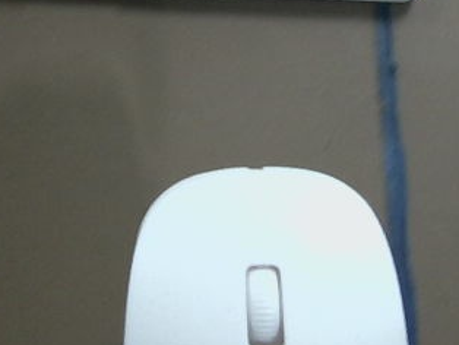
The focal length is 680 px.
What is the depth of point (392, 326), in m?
0.115
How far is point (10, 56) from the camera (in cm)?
26.9
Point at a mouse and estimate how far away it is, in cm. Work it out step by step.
Pixel: (266, 317)
Opposite edges: (127, 295), (399, 295)
Size in the image = 399 - 127 = 272 px
Physical size ≈ 4.8 cm
Depth = focal length * physical size / size in the image = 680 * 4.8 / 272 = 12.0 cm
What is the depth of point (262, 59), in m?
0.278
